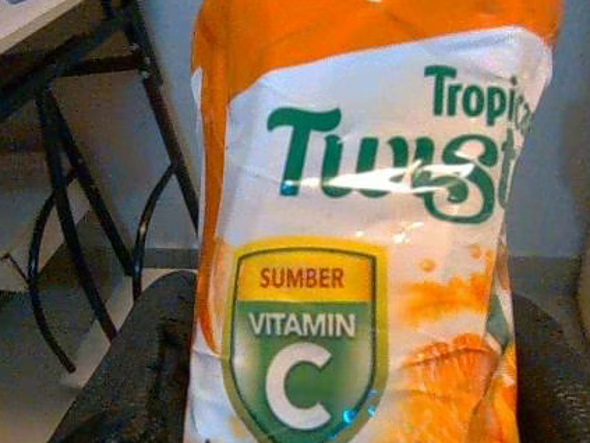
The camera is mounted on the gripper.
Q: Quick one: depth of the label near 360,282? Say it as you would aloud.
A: Six centimetres.
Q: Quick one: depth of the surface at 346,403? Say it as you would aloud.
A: Six centimetres.
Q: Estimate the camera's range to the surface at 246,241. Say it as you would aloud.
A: Six centimetres.
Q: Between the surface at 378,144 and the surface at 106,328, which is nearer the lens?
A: The surface at 378,144.
